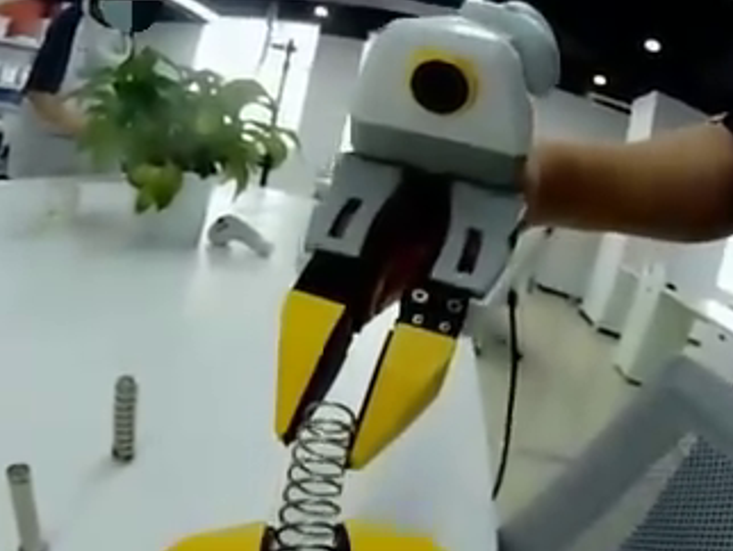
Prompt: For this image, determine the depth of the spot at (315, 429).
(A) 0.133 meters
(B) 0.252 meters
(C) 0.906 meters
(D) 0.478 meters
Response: A

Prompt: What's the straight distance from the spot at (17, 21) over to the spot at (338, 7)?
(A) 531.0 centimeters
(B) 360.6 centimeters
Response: B

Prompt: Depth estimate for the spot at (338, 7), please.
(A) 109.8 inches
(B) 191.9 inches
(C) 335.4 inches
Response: B

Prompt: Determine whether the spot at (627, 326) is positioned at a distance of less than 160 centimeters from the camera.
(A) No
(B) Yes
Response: A

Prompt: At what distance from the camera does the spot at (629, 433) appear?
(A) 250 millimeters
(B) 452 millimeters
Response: A

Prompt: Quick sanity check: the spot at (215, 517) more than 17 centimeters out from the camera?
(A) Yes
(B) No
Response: A

